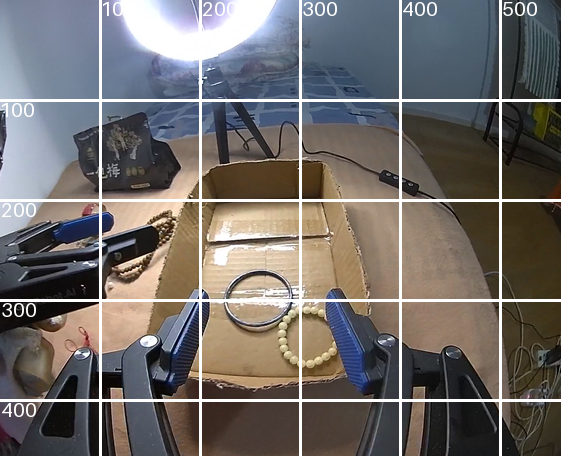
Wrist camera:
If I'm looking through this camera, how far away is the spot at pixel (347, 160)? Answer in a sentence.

It's roughly 42.3 cm from the lens.

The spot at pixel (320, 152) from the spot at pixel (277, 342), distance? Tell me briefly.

Estimated: 35.3 cm.

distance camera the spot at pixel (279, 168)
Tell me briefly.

Around 32.1 cm.

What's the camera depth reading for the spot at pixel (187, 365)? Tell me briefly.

Looks like 7.6 cm.

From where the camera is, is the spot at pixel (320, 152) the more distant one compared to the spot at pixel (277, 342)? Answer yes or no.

Yes

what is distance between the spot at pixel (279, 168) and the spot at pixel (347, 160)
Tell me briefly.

Around 16.7 cm.

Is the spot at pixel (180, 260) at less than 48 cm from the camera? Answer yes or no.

Yes

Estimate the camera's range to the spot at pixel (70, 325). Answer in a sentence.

It's 21.9 cm away.

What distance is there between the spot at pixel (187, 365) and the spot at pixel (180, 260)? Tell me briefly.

17.4 cm

